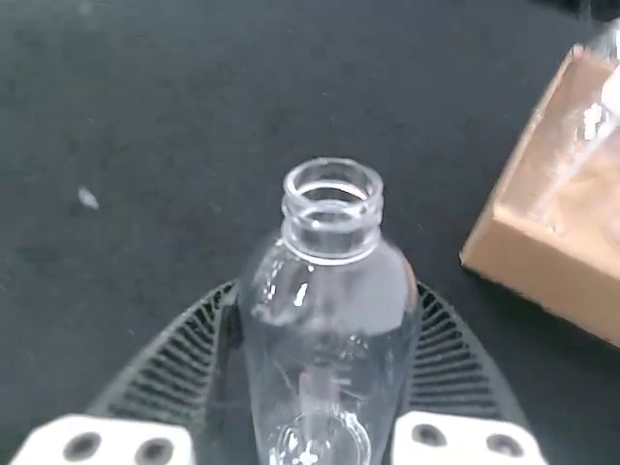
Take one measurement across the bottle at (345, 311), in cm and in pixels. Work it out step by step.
Physical size ~ 4.6 cm
Edges: (239, 311), (413, 311)
Apparent size = 413 - 239 = 174 px
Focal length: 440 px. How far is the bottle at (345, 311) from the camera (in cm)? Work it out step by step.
Depth = focal length * physical size / apparent size = 440 * 4.6 / 174 = 11.6 cm
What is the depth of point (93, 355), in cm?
23.8
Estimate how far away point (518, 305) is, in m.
0.249
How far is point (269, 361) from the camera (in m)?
0.118
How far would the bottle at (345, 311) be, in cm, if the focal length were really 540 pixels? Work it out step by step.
Depth = focal length * physical size / apparent size = 540 * 4.6 / 174 = 14.3 cm
